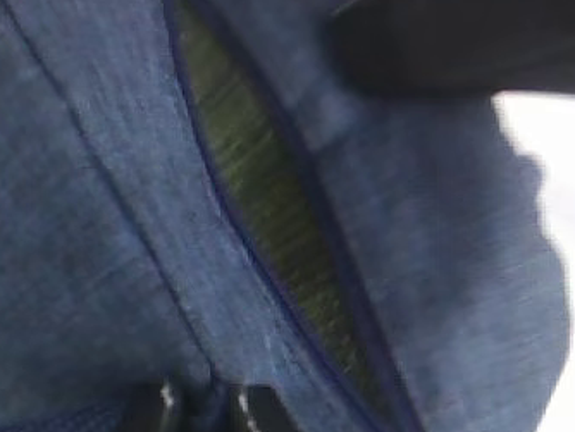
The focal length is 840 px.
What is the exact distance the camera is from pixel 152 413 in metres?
0.103

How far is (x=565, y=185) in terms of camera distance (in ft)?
1.974

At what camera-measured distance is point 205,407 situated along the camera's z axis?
0.364 ft

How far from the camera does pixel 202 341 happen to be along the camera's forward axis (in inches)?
4.40

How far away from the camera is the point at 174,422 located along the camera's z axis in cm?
10.3

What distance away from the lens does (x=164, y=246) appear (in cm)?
11.4
